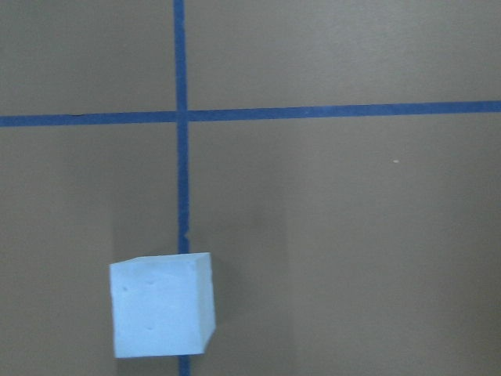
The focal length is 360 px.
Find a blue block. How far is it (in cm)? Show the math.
Pixel: (162, 297)
Endpoints: (160, 256), (166, 354)
Span in pixels = √((166 − 160)² + (354 − 256)²) = 98 px
Actual span ≈ 6.3 cm
Depth = focal length × actual span / span in pixels = 360 × 6.3 / 98 = 23.1 cm
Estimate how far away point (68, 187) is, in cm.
31.3
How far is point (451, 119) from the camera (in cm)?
30.2
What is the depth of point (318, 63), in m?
0.31
